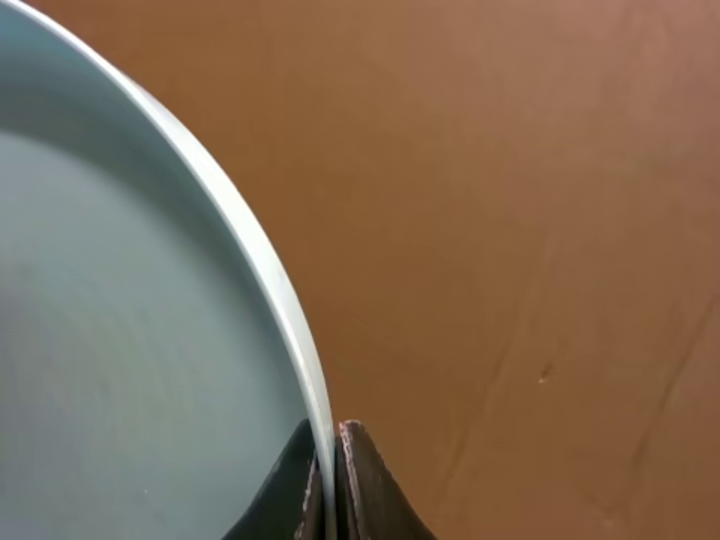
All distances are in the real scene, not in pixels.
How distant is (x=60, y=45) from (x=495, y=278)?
407mm

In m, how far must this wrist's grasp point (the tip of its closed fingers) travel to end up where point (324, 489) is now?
0.02

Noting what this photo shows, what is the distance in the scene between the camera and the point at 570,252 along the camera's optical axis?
433 mm

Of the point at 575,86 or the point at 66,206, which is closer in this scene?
the point at 66,206

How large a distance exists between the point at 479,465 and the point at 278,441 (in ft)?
1.42

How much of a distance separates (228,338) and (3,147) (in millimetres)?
69

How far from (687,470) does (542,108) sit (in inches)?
13.30

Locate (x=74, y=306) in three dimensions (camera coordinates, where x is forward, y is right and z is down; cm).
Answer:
(11.7, -7.1, 0.9)

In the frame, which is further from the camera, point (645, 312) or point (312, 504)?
point (645, 312)

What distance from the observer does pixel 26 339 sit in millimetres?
123

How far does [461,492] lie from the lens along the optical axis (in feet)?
1.62

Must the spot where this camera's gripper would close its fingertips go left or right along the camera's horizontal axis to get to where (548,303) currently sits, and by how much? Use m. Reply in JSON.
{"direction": "right", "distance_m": 0.173}

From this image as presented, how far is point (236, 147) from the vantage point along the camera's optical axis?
49.2cm

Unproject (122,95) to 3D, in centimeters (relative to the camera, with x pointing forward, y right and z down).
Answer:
(9.0, -4.6, -3.4)

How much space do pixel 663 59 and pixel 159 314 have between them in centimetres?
43.8

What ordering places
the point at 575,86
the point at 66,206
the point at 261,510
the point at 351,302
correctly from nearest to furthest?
the point at 261,510
the point at 66,206
the point at 575,86
the point at 351,302

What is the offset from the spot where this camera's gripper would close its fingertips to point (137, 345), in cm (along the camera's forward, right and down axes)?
(2.0, -4.8, -1.6)

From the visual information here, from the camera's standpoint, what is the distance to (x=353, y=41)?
17.63 inches

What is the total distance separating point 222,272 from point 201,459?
47 mm

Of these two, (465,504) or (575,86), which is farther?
(465,504)

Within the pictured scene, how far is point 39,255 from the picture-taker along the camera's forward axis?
0.11 m

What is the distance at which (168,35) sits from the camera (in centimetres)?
49.1

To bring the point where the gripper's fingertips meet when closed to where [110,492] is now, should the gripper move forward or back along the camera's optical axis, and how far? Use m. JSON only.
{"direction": "forward", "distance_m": 0.030}

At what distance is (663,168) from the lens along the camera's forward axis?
16.00 inches

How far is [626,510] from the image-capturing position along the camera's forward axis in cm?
45.8

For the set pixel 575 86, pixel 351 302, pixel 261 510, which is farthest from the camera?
pixel 351 302

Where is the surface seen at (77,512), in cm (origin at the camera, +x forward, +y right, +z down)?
(12.9, -7.8, 6.7)
